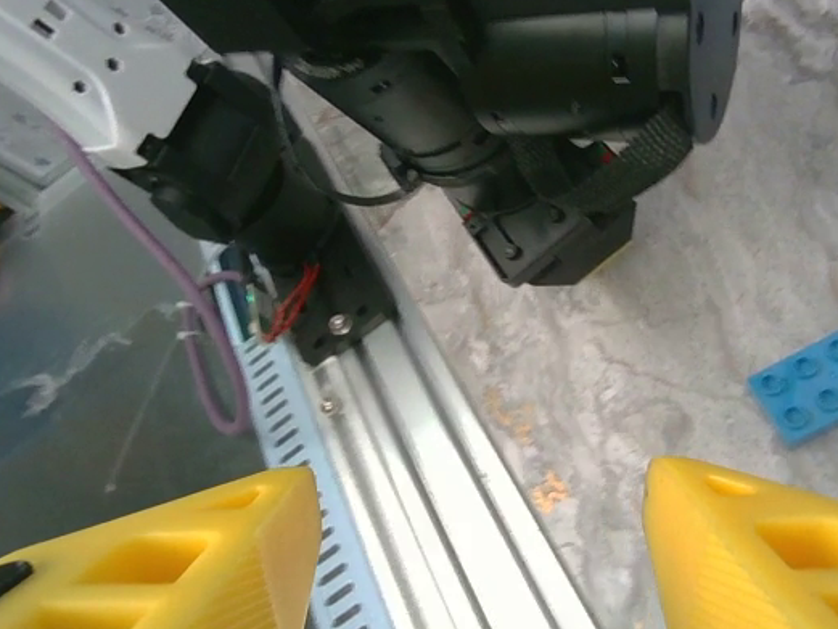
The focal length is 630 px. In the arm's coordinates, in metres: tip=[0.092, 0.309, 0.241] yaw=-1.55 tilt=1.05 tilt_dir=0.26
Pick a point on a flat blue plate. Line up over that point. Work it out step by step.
Flat blue plate: at (837, 375)
Where the gripper would land: (686, 588)
Gap right in the image ≈ 0.080 m
Gap up in the image ≈ 0.075 m
Image right, in the arm's axes = (cos(yaw), sin(yaw)) = (cos(-1.55), sin(-1.55)) = (0.021, -1.000)
Image up, in the arm's axes = (-sin(yaw), cos(yaw)) = (1.000, 0.021)
Move = gap right · image right + gap up · image up = 0.080 · (0.021, -1.000) + 0.075 · (1.000, 0.021) = (0.077, -0.078) m
Target = tip + move = (0.092, 0.309) + (0.077, -0.078) = (0.169, 0.231) m
Length of the move = √(0.077² + (-0.078)²) = 0.110 m
Lined up already (within 0.02 m)? 0.110 ≥ 0.02, so no
